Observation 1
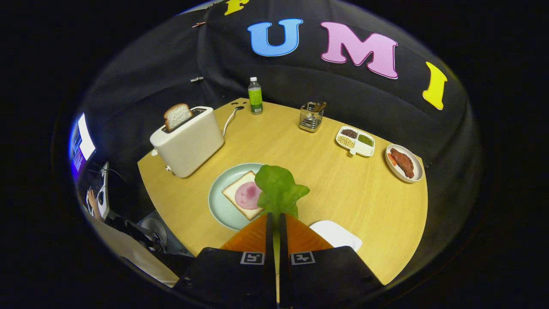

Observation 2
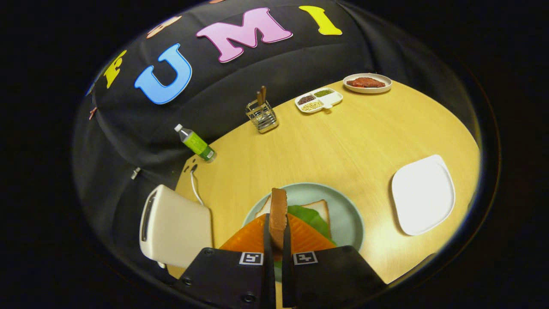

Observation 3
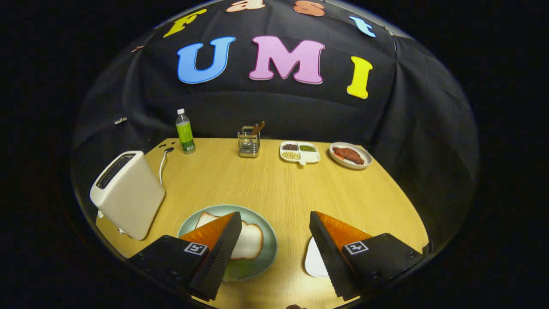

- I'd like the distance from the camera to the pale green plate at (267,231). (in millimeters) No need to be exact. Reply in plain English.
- That's 247mm.
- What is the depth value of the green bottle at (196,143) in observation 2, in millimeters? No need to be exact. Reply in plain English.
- I'd estimate 473mm.
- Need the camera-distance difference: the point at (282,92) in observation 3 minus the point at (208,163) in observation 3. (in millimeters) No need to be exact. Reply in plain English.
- I'd say 113mm.
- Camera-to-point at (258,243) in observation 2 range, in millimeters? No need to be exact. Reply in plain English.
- Looks like 89mm.
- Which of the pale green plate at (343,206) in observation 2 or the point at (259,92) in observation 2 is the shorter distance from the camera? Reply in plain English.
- The pale green plate at (343,206) in observation 2 is nearer the lens.
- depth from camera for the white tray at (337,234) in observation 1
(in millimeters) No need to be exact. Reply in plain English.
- About 249mm from the camera.
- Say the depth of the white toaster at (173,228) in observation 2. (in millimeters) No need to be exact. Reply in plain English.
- 177mm or so.
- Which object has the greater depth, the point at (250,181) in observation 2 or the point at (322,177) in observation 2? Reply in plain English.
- I think the point at (250,181) in observation 2.
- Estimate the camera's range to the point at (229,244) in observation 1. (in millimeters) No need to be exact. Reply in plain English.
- I'd estimate 81mm.
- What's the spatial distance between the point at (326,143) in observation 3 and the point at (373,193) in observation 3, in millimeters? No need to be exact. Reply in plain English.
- Approximately 380mm.
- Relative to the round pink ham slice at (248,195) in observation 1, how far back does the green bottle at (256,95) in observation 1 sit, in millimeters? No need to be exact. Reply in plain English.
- By about 272mm.
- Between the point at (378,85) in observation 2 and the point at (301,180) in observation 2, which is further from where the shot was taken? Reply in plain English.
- The point at (378,85) in observation 2 is the more distant one.
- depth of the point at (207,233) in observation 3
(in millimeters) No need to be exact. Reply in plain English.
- Roughly 90mm.
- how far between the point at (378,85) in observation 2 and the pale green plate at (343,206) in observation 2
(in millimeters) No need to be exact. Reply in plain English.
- Estimated: 482mm.
